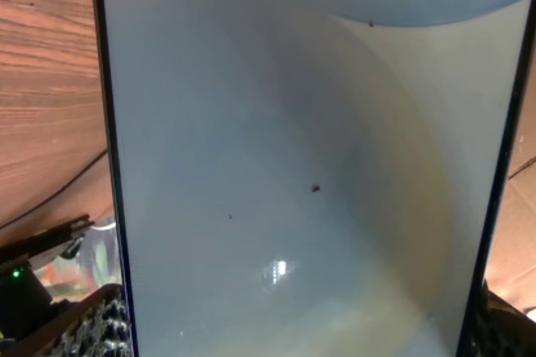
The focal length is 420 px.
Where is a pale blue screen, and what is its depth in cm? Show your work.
Location: (303, 157)
Edges: (112, 157), (509, 157)
Size in pixels = 509 − 112 = 397 px
Real size ≈ 7.3 cm
Distance = focal length × real size ÷ size in pixels = 420 × 7.3 ÷ 397 = 7.7 cm
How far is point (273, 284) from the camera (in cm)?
8.5
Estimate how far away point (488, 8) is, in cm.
6.8
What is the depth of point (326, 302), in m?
0.086
